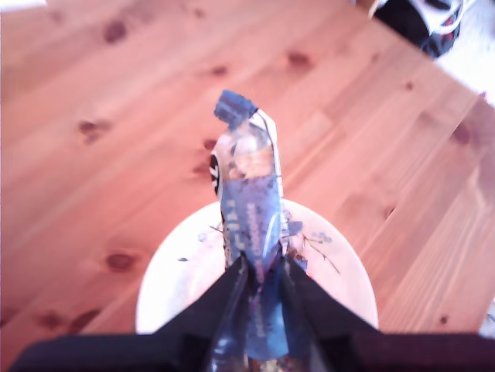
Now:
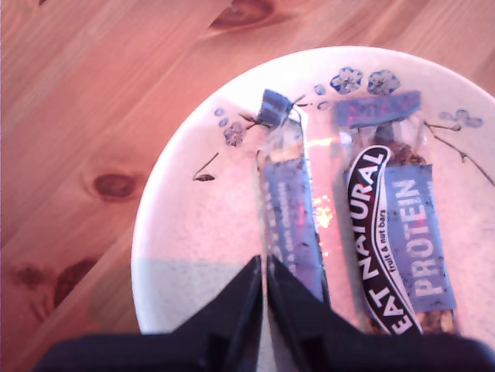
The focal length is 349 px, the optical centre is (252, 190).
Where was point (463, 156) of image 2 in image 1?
[324, 257]
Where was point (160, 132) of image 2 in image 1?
[153, 230]
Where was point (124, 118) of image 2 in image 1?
[131, 219]
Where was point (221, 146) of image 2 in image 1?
[194, 241]
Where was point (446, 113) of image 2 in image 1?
[315, 234]
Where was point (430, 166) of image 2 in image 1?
[306, 261]
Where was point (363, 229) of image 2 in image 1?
hidden
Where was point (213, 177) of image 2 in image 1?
[187, 260]
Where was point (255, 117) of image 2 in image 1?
[215, 226]
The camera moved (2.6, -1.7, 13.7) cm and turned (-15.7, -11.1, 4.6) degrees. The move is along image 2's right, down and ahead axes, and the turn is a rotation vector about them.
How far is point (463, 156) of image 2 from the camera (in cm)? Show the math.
In image 1: (324, 257)
Lens distortion: small
With the camera's turn undone = (324, 257) rotated by (15.7, 11.1, -4.6) degrees = (399, 152)
Disparity in x = 399 - 463 = -64 px
Pixels from centre = 399 - 252 = 147 px
Depth = (focal length * move right - pixels from centre * move ahead) / disparity = (349 * 2.6 - 147 * 13.7) / (-64) = (907.4 - 2013.9) / (-64) = -1106.5 / (-64) = 17.3 cm
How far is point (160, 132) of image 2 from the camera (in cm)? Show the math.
In image 1: (153, 230)
Lens distortion: small
With the camera's turn undone = (153, 230) rotated by (15.7, 11.1, -4.6) degrees = (223, 139)
Disparity in x = 223 - 160 = 63 px
Pixels from centre = 223 - 252 = -29 px
Depth = (focal length * move right - pixels from centre * move ahead) / disparity = (349 * 2.6 - (-29) * 13.7) / 63 = (907.4 - (-397.3)) / 63 = 1304.7 / 63 = 20.7 cm
